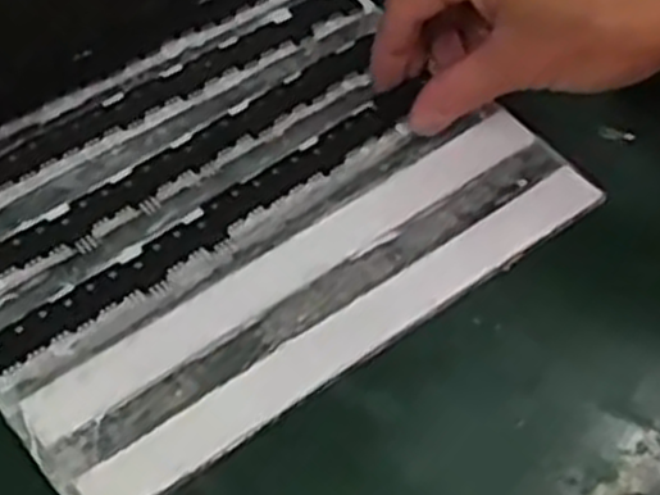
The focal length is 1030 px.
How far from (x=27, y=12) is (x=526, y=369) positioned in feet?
0.977

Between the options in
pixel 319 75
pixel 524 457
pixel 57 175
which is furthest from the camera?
pixel 319 75

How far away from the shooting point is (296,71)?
462 mm

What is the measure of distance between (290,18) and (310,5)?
0.041 ft

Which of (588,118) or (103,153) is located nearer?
(103,153)

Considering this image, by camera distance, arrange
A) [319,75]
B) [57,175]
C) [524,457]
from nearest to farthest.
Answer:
[524,457] → [57,175] → [319,75]

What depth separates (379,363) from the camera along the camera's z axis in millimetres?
384

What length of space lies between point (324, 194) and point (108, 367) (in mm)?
114

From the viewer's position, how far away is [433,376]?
1.260ft

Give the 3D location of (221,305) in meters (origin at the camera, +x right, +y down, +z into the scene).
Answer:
(-0.041, 0.022, 0.383)

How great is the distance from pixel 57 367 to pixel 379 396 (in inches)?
4.59

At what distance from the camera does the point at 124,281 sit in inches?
14.99

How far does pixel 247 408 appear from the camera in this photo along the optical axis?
0.360m

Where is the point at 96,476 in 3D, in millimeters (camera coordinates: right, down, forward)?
(-78, 77, 342)

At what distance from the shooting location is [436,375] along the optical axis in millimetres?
384

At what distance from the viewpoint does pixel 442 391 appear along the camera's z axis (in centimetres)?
38.1

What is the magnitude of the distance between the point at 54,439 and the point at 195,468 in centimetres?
5.0

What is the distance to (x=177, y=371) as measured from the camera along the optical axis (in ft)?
1.212

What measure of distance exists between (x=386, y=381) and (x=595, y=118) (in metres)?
0.165

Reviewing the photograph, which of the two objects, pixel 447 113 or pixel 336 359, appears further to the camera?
pixel 447 113

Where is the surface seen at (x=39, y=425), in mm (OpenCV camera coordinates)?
(-101, 62, 349)

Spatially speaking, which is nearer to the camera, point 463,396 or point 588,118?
point 463,396

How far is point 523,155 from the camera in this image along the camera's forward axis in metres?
0.444
